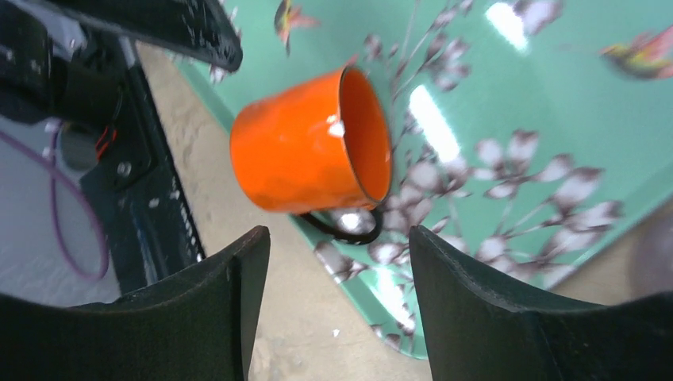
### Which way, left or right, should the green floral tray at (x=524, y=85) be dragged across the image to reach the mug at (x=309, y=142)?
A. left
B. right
A. left

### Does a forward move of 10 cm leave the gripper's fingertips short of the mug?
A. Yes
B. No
B. No

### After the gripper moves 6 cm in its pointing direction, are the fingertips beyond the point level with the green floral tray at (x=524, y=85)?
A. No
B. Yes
A. No

